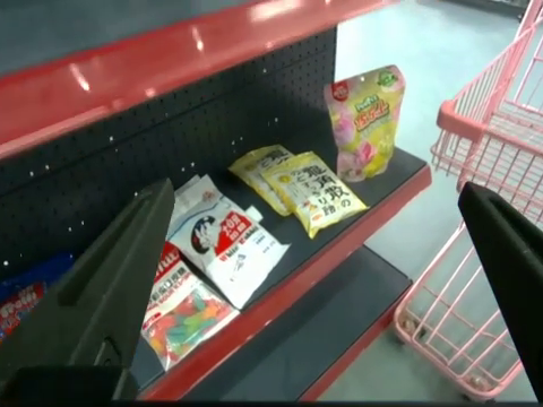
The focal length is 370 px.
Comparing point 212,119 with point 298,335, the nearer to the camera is point 212,119.
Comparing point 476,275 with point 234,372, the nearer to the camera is point 234,372.
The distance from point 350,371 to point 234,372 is 29.1 cm.
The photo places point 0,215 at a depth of 52.2 cm.
